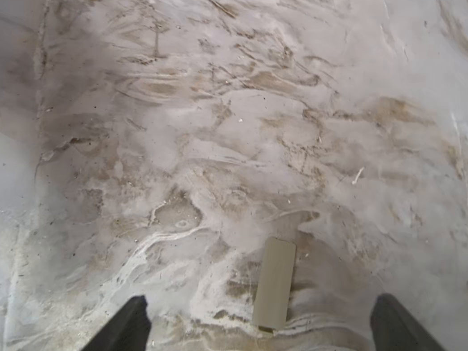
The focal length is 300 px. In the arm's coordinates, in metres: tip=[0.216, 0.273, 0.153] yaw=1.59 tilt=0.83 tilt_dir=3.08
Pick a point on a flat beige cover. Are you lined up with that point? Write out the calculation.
Flat beige cover: at (275, 282)
Going straight down, the gripper lands at: (240, 281)
Gap right in the picture ≈ 0.026 m
Gap up in the picture ≈ 0.000 m
Picture right, in the arm's axes = (cos(yaw), sin(yaw)) = (cos(1.59), sin(1.59)) = (-0.019, 1.000)
Picture up, in the arm's axes = (-sin(yaw), cos(yaw)) = (-1.000, -0.019)
Move = gap right × picture right + gap up × picture up = 0.026 × (-0.019, 1.000) + 0.000 × (-1.000, -0.019) = (0.000, 0.026) m
New position = tip + move = (0.216, 0.273) + (0.000, 0.026) = (0.216, 0.299) m
Length of the move = √(0.000² + 0.026²) = 0.026 m
Lined up (within 0.02 m)? 0.026 ≥ 0.02, so no
